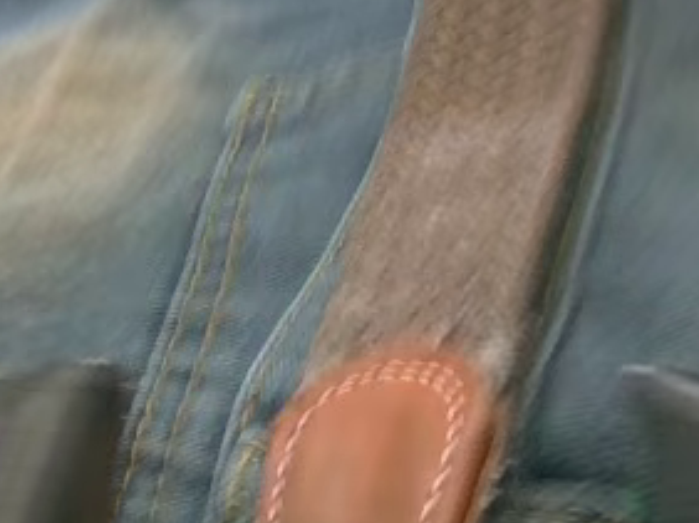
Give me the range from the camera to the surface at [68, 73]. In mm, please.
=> 214 mm
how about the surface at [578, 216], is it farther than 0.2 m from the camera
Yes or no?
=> no
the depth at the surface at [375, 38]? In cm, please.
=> 18 cm
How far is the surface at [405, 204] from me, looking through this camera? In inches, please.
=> 5 in
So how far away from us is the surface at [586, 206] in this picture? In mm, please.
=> 131 mm
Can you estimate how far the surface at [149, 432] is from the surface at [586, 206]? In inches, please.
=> 3 in
